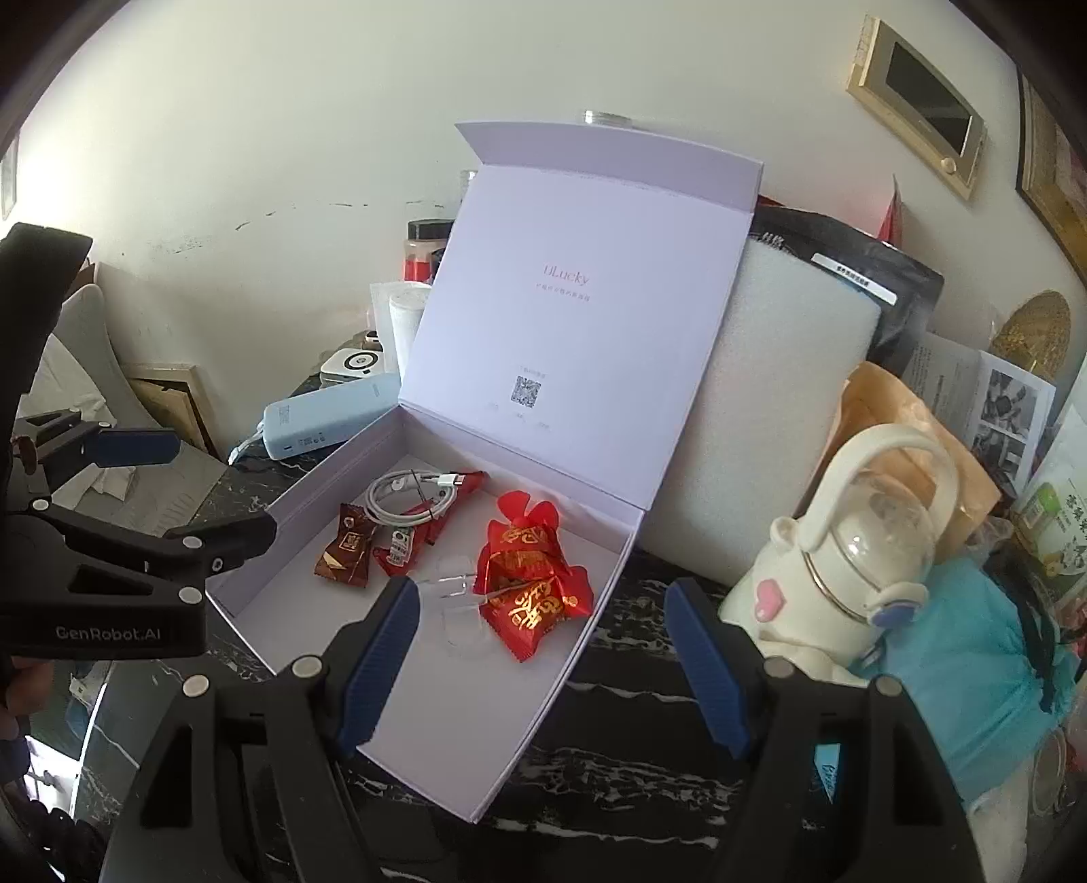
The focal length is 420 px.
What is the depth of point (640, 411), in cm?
27.0
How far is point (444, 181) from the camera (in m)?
0.403
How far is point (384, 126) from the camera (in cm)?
35.4
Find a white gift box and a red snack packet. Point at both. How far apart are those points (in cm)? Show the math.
White gift box: pixel (568, 332), depth ≈ 28.0 cm
Red snack packet: pixel (522, 550), depth ≈ 25.8 cm
Offset across the image ≈ 14.9 cm
Depth offset = 28.0 − 25.8 = 2.2 cm
Straight-line distance = √(offset across the image² + depth offset²) = √(14.9² + 2.2²) = 15.1 cm
